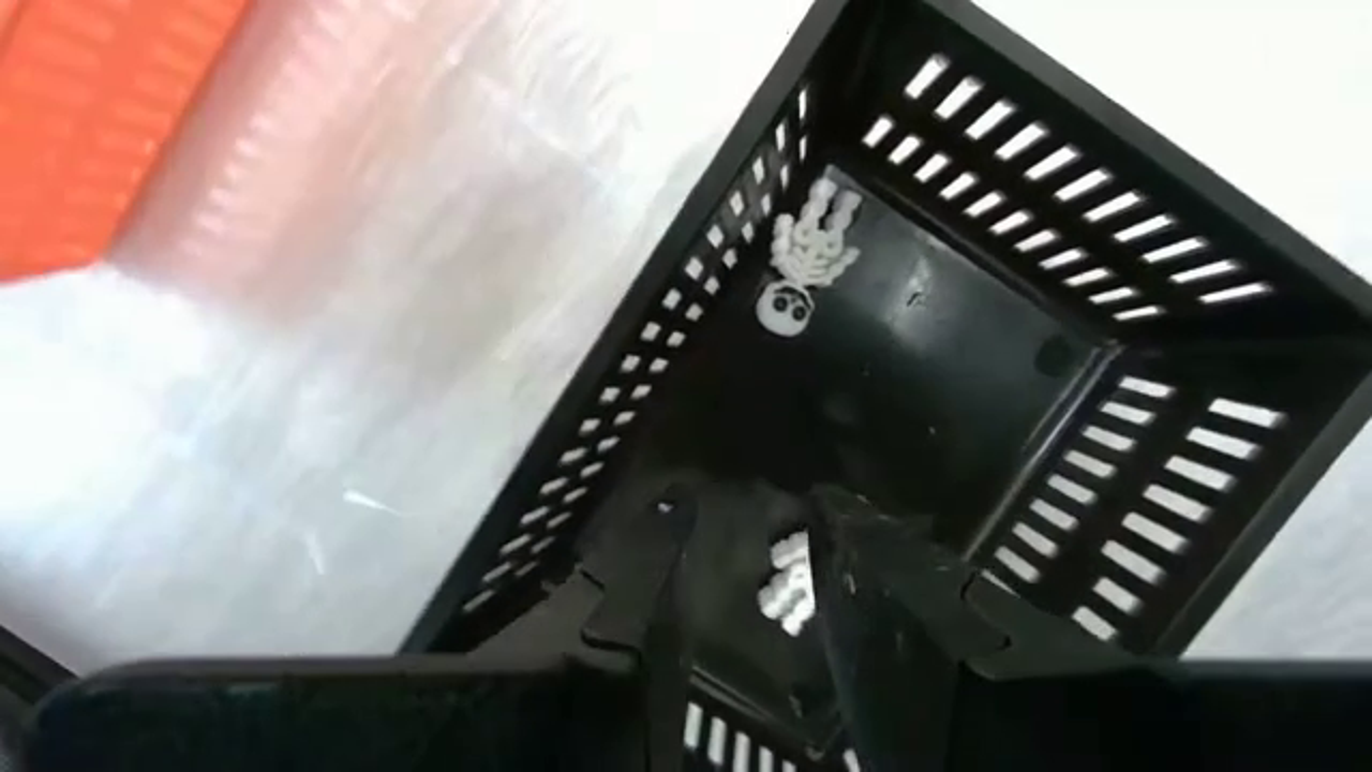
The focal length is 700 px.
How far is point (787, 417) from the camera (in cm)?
16.6
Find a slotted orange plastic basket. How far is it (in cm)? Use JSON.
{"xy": [108, 61], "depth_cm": 13.0}
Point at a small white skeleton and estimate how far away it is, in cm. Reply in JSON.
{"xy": [811, 258], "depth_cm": 15.2}
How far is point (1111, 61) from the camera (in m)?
0.16
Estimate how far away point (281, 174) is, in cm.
16.7
